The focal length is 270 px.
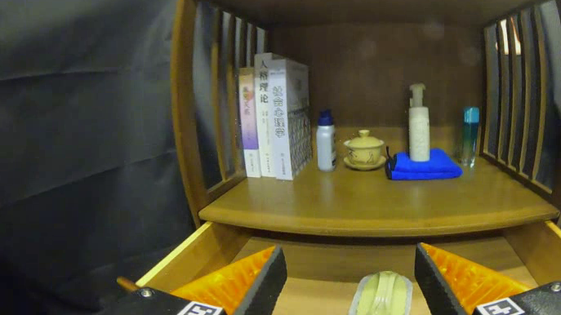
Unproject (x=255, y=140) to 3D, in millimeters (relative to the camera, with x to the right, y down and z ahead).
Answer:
(-49, -36, 510)

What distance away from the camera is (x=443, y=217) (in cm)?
29.2

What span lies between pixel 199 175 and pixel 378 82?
442 mm

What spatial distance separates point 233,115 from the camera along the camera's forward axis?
1.581 ft

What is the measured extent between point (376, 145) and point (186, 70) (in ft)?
1.206

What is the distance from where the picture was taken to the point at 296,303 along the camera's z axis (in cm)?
31.7

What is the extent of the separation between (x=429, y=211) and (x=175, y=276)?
0.352 m

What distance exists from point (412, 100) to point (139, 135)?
867 mm

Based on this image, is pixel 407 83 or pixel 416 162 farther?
pixel 407 83

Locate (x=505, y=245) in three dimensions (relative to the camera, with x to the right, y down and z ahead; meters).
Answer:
(0.374, 0.194, 0.321)

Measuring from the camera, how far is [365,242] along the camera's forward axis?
0.442 meters

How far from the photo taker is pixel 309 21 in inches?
20.09

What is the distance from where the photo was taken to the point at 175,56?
1.000 feet

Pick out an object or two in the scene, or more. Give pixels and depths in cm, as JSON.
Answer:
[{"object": "cabinet", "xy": [184, 100], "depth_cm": 33.7}, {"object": "open drawer", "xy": [314, 314], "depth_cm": 29.1}, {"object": "blue cloth", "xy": [424, 166], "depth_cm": 43.8}]

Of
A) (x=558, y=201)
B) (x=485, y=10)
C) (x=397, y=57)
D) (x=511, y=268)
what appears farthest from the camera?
(x=397, y=57)

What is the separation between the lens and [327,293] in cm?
32.9

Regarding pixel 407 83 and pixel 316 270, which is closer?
pixel 316 270

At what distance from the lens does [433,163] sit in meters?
0.448
